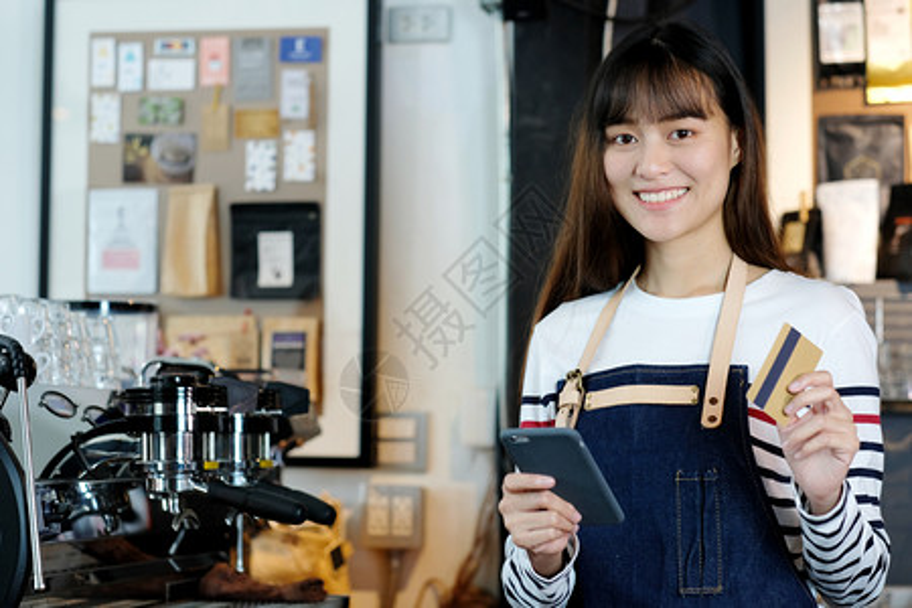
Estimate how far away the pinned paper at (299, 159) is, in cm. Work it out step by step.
Opposite edges: (299, 129), (299, 182)
True size ~ 12.5 cm
Apparent size = 182 - 129 = 53 px
Focal length ~ 1170 px
Depth = focal length * true size / apparent size = 1170 * 12.5 / 53 = 275.9 cm
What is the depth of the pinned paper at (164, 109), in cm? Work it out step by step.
Opposite edges: (138, 110), (184, 112)
True size ~ 11.2 cm
Apparent size = sqrt((184 - 138)**2 + (112 - 110)**2) = 46 px
Depth = focal length * true size / apparent size = 1170 * 11.2 / 46 = 284.9 cm
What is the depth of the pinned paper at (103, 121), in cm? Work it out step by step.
Opposite edges: (105, 92), (104, 143)
True size ~ 12.3 cm
Apparent size = sqrt((105 - 104)**2 + (143 - 92)**2) = 51 px
Depth = focal length * true size / apparent size = 1170 * 12.3 / 51 = 282.2 cm
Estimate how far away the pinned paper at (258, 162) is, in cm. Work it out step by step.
Opposite edges: (261, 139), (260, 192)
True size ~ 12.5 cm
Apparent size = sqrt((261 - 260)**2 + (192 - 139)**2) = 53 px
Depth = focal length * true size / apparent size = 1170 * 12.5 / 53 = 275.9 cm
